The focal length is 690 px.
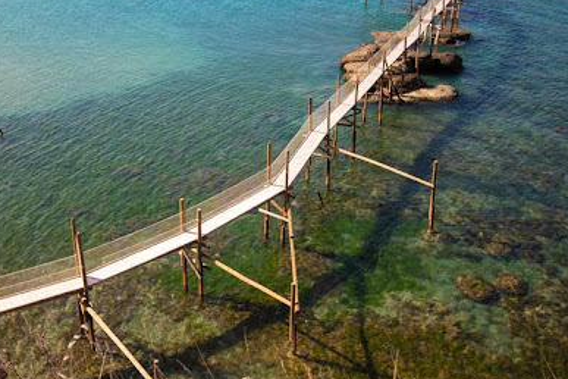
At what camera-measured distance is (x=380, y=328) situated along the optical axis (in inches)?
883

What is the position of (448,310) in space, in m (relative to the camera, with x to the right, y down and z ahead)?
(5.38, 3.96, 23.21)

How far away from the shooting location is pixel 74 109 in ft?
125

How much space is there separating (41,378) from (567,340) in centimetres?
1602

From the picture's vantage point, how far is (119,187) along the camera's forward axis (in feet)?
99.3

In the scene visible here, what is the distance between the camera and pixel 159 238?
74.0 ft

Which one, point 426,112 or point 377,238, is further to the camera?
point 426,112

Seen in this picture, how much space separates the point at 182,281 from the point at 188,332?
2452 mm

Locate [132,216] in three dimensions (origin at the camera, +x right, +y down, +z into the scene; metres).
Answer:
(-6.20, 1.11, 28.11)

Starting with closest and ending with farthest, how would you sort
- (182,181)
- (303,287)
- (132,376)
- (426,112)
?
1. (132,376)
2. (303,287)
3. (182,181)
4. (426,112)

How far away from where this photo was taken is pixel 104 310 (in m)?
23.0

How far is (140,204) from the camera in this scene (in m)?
28.9

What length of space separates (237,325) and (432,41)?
30.5 metres

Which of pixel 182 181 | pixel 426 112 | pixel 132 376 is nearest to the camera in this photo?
pixel 132 376

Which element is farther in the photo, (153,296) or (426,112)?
(426,112)

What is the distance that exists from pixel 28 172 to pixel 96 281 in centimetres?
1275

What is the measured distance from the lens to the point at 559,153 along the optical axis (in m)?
33.2

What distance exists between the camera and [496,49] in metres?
47.2

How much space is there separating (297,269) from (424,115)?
624 inches

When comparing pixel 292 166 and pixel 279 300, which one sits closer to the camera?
pixel 279 300

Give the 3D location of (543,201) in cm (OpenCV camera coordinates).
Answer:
(1078, 50, 2936)

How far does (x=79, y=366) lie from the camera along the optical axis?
20.9m

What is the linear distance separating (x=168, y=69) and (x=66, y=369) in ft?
88.4
